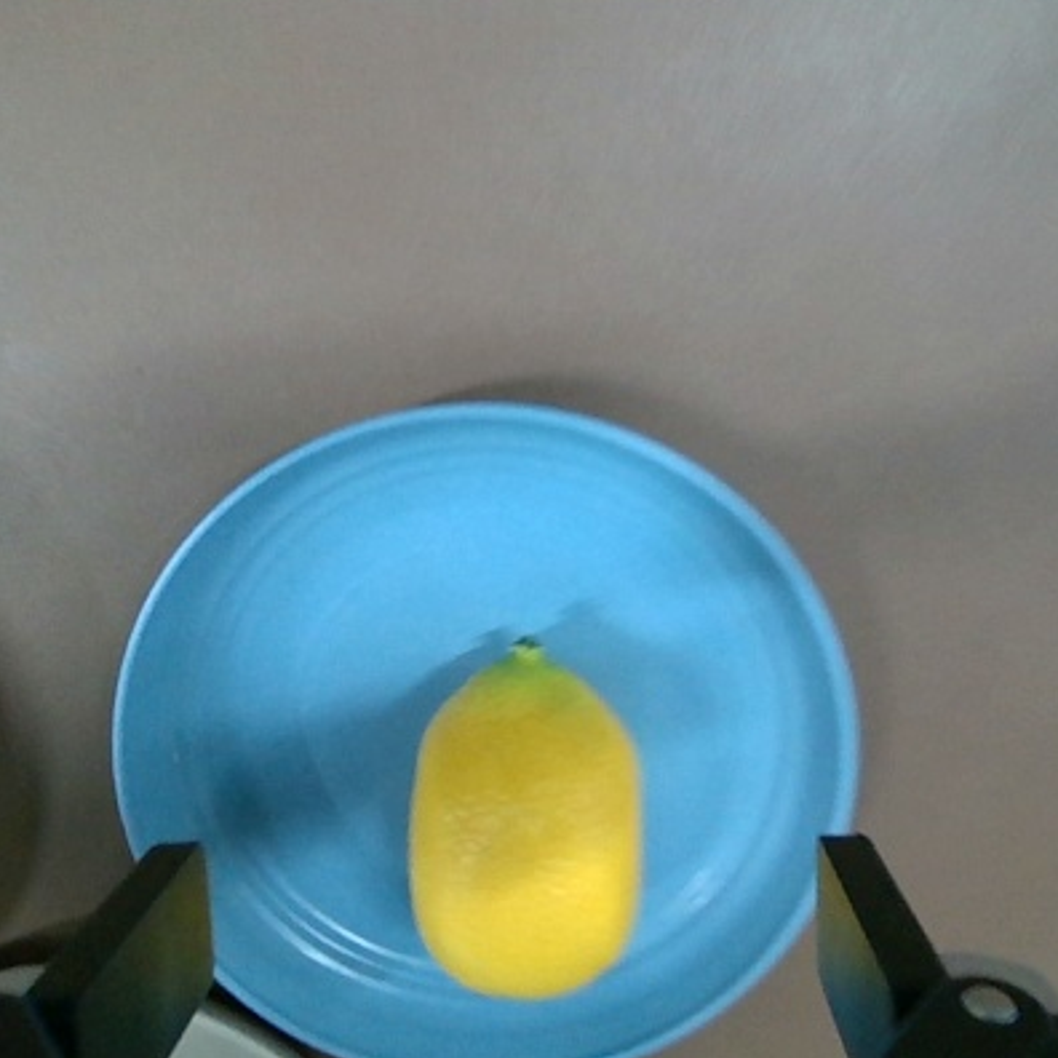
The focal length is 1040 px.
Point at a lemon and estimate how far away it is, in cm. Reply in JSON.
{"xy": [527, 800], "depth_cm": 23.5}
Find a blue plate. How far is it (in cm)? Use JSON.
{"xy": [383, 559], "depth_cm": 27.5}
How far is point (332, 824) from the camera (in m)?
0.290
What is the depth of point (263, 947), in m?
0.288
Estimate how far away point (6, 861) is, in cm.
30.2
